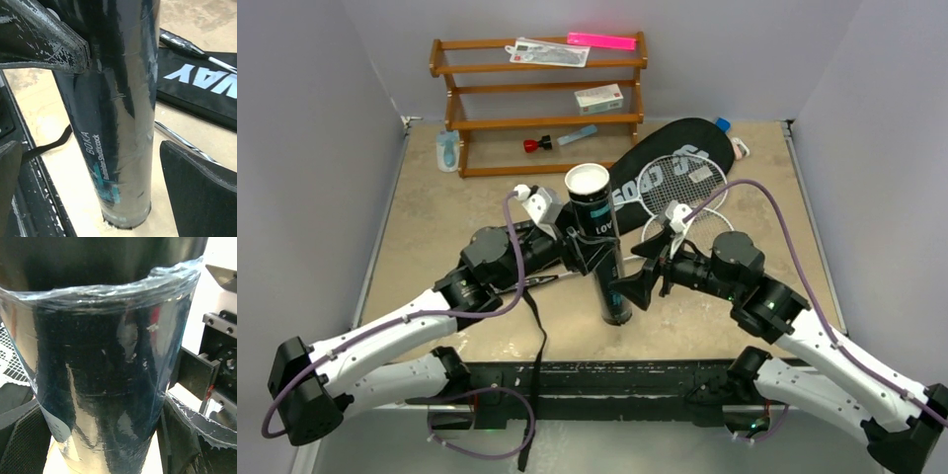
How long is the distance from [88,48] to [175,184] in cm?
8.1

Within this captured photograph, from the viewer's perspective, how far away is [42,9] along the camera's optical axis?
9.1 centimetres

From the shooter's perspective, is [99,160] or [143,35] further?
[99,160]

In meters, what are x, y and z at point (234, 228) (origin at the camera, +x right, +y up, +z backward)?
(0.035, -0.034, -0.076)

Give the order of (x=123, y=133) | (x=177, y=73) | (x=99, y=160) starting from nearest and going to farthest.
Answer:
(x=123, y=133), (x=99, y=160), (x=177, y=73)

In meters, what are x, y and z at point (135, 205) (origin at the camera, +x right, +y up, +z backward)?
(0.018, -0.092, -0.254)

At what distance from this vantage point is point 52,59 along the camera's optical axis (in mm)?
102

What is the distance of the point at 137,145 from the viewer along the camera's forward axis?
0.176 metres

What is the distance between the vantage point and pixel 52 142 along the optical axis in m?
0.442

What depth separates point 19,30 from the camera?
97 millimetres

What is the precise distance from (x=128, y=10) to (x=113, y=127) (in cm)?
7.2

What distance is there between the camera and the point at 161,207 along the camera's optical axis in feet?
1.189

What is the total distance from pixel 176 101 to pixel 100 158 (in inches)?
10.96

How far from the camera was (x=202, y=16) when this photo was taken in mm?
516

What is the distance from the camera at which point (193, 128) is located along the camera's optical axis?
409mm

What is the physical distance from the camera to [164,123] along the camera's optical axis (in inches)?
16.65

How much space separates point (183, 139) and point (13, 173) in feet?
1.039

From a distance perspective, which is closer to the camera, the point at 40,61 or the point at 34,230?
the point at 40,61

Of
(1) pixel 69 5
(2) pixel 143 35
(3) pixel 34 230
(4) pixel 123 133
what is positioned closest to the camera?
(1) pixel 69 5

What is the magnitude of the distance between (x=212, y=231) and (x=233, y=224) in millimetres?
16

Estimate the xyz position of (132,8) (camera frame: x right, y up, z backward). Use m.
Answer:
(0.006, 0.045, -0.098)

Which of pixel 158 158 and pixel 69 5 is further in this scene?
pixel 158 158

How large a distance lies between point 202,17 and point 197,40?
65mm
